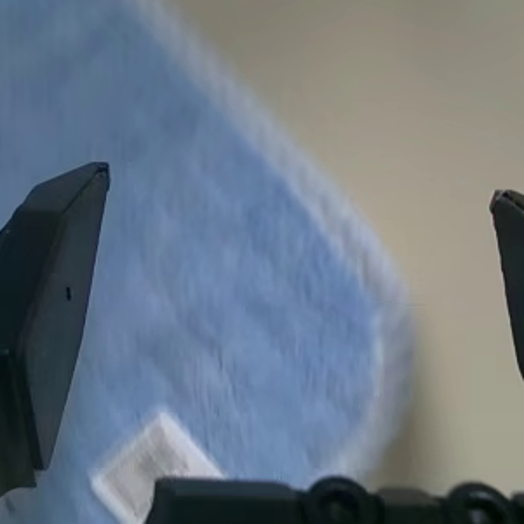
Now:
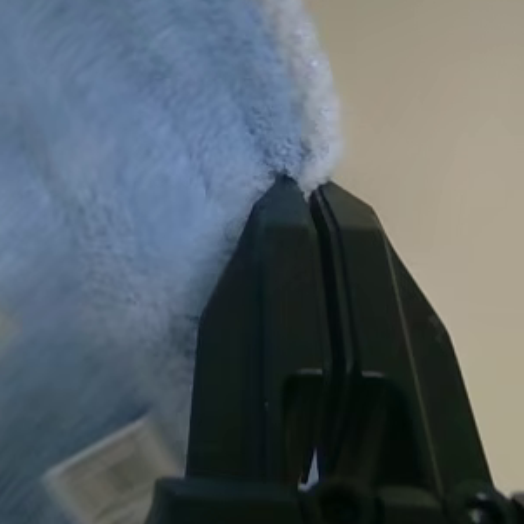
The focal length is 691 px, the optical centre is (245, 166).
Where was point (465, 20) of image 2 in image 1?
[354, 149]
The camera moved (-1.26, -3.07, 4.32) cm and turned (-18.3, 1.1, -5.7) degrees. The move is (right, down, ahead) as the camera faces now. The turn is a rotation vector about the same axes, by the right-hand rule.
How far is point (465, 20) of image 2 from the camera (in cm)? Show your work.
Same point in image 1: (354, 149)
Lens distortion: small
Without the rotation = (354, 149) rotated by (18.3, -1.1, 5.7) degrees = (359, -69)
Disparity in x = 359 − 465 = -106 px
Pixels from centre = 359 − 245 = 114 px
Depth = (focal length × move right − pixels from centre × move ahead) / disparity = (691 × (-1.26) − 114 × 4.32) / (-106) = (-870.66 − 492.48) / (-106) = -1363.14 / (-106) = 12.9 cm
